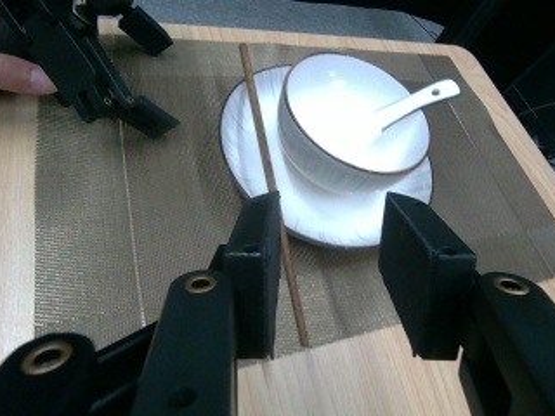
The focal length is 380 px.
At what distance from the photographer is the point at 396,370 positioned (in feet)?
0.830

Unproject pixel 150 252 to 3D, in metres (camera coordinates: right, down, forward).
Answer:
(-0.084, 0.029, 0.252)

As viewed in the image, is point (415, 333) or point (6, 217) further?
point (6, 217)

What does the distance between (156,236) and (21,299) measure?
8.2 cm

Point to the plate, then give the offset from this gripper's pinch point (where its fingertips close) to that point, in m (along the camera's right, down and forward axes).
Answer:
[335, 219], offset (0.032, 0.000, 0.182)

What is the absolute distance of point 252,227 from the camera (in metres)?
0.085

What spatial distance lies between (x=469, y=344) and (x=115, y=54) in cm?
34.9

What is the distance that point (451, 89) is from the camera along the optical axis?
280 mm

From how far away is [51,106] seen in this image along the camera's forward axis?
288mm

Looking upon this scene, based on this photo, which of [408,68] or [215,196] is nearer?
[215,196]

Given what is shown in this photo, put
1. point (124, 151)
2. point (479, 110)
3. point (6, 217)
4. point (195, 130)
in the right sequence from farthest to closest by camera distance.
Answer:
1. point (479, 110)
2. point (195, 130)
3. point (124, 151)
4. point (6, 217)

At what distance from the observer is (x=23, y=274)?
8.90 inches

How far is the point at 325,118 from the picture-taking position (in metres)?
0.288

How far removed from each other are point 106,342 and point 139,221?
8.0 cm

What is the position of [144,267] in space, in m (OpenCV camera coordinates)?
(-0.085, 0.039, 0.246)

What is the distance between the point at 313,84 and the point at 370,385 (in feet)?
0.713

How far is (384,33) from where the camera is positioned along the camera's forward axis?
5.052 feet

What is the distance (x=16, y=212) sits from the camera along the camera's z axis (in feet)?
0.798
